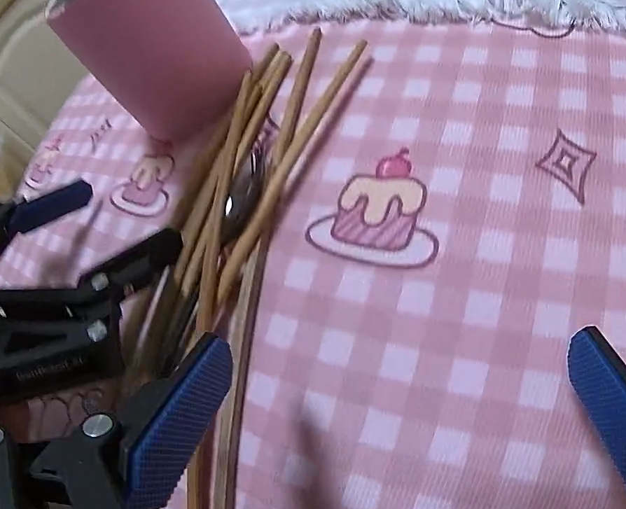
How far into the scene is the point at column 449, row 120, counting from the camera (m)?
I'd estimate 0.173m.

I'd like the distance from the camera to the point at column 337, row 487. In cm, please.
I'd estimate 13.6cm.

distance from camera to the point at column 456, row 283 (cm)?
Looks like 14.6cm.

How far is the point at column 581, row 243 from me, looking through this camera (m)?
Around 0.131m.

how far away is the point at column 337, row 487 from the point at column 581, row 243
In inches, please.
Around 4.8in, point to point.

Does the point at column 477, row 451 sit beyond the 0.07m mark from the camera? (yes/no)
yes

